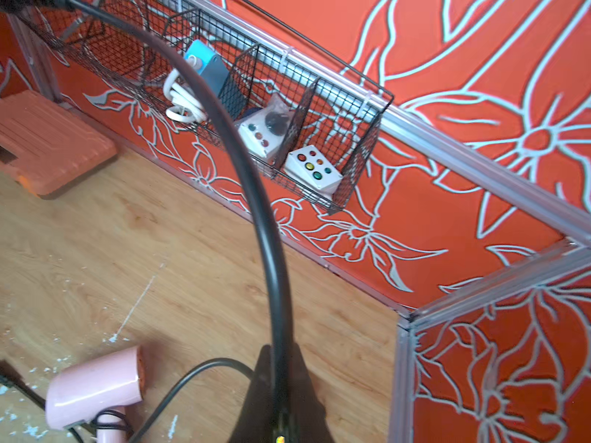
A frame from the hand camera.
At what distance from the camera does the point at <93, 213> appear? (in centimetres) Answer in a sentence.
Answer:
The estimated depth of the point at <93, 213> from the camera is 53.2 centimeters.
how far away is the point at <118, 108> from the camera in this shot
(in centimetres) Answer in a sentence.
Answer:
Along the camera's viewing axis, the point at <118, 108> is 63.2 centimeters out.
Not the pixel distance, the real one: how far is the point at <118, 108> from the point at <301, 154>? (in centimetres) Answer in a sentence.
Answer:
Between the point at <118, 108> and the point at <301, 154>, the distance is 56.3 centimeters.
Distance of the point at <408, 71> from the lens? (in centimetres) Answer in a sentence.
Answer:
In this image, the depth of the point at <408, 71> is roughly 36.9 centimeters.
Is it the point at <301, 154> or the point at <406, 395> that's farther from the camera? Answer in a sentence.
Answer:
Of the pair the point at <301, 154> and the point at <406, 395>, the one farther out is the point at <406, 395>.
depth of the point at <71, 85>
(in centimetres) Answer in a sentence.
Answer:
From the lens, the point at <71, 85> is about 63.8 centimeters away.
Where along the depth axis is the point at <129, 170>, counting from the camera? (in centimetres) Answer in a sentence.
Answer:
The point at <129, 170> appears at a camera distance of 62.5 centimeters.
